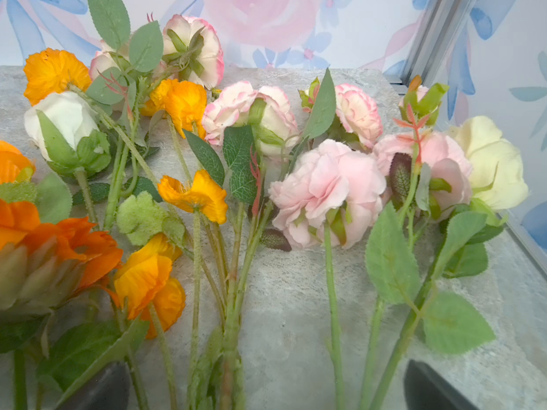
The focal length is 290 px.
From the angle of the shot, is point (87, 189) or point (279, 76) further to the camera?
point (279, 76)

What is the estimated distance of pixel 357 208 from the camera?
18.4cm

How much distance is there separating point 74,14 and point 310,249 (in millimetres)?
381

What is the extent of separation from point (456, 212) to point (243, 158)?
151mm

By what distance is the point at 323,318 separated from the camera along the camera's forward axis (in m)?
0.182

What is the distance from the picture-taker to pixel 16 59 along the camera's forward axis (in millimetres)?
369

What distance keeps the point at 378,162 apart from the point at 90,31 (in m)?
0.376

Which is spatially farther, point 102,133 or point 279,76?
point 279,76

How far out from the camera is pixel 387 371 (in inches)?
6.11

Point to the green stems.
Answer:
[230, 358]

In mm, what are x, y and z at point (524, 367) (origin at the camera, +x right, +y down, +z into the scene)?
(148, 90, 176)

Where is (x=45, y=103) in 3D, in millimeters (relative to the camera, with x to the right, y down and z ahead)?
(-166, -69, 211)

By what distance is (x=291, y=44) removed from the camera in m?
0.407

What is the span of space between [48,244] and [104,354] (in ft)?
0.170

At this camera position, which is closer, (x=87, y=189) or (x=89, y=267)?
(x=89, y=267)

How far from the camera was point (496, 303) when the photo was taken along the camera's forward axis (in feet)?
0.660

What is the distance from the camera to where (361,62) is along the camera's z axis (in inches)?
17.24

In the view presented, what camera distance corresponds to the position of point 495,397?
164mm
